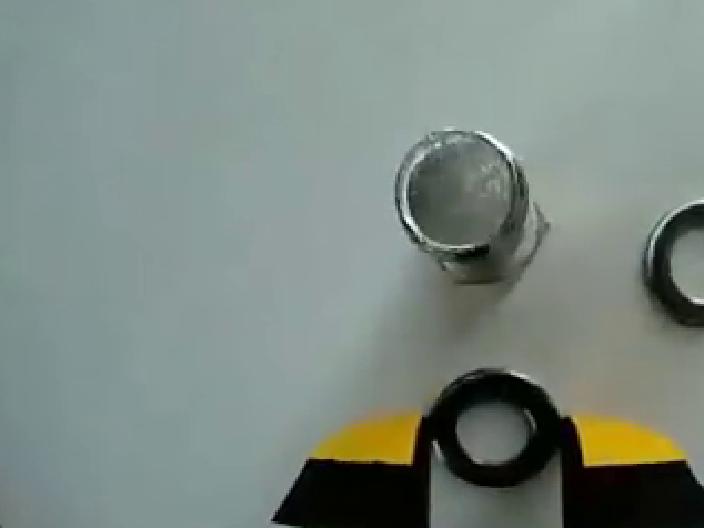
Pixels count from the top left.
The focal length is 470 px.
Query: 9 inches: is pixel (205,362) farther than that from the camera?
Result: Nope
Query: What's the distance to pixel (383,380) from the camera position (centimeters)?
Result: 13 centimeters
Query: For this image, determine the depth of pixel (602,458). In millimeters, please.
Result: 75 millimeters
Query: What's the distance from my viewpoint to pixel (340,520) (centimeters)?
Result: 7 centimeters
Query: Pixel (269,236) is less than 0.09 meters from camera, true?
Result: Nope
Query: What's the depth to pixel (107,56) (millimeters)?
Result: 180 millimeters
